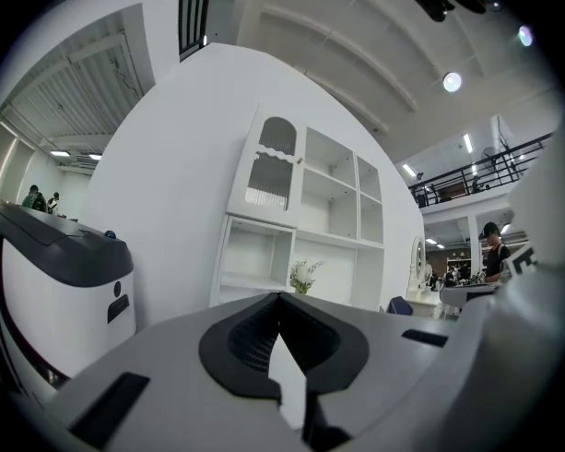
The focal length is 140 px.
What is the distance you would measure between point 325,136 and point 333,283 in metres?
0.998

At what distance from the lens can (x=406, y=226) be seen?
4.974 feet

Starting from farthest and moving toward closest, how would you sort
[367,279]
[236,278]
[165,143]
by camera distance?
[367,279]
[165,143]
[236,278]

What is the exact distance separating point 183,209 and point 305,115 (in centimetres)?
128.6

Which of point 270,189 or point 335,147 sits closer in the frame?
point 270,189

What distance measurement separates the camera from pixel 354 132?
4.497 ft

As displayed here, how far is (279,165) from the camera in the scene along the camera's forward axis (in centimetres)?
60.4

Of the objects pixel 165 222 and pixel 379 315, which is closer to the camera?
pixel 379 315

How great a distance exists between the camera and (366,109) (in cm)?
367.9

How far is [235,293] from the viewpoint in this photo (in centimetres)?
67.9

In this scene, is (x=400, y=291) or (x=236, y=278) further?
(x=400, y=291)

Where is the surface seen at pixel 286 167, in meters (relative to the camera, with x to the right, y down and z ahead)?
(0.018, -0.270, 0.614)

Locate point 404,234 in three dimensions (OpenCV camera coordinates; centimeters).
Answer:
(155.3, 11.0, 146.6)

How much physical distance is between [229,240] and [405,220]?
6.863ft

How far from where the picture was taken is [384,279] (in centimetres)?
119.2

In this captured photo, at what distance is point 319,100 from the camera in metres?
1.270

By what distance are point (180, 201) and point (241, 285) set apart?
56.3cm

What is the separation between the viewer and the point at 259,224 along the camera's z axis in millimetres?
542

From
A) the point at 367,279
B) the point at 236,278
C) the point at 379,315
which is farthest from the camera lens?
the point at 367,279

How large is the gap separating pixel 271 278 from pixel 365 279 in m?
0.718

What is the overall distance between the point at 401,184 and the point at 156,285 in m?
2.798

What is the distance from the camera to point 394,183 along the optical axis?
1.556 meters

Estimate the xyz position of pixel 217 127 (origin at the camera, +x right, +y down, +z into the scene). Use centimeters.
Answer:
(-44.1, -67.4, 77.9)
